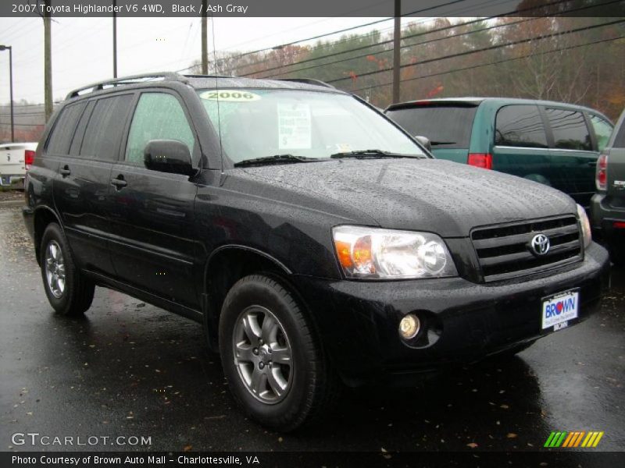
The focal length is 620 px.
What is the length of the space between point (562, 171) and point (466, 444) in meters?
5.66

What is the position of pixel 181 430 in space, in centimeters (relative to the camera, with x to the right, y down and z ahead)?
(-66, 100, 313)

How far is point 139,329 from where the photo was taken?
501 centimetres

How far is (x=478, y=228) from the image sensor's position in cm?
286

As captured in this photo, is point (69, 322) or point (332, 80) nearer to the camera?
point (69, 322)

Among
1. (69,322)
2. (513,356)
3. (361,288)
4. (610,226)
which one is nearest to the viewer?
(361,288)

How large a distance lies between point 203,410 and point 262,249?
1.02m

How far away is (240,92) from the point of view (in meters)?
3.95

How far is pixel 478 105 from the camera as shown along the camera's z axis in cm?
678

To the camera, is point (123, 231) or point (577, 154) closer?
point (123, 231)

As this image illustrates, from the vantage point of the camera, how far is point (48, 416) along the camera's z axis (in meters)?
3.31

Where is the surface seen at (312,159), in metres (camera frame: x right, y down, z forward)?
(0.00, -0.45, 3.72)

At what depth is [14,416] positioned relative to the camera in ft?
10.9

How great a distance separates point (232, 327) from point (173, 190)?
97cm

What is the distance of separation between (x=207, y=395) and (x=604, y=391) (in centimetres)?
229

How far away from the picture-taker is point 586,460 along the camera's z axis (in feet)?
9.11

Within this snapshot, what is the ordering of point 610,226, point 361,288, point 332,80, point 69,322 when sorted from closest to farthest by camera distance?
point 361,288 → point 69,322 → point 610,226 → point 332,80

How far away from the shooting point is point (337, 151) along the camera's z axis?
3.95 metres

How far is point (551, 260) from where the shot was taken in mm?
3143

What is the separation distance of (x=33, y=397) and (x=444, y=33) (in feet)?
131

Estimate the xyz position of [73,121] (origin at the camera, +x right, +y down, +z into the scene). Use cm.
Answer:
(-205, -97, 529)

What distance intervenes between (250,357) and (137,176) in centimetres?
156

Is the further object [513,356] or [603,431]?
[513,356]
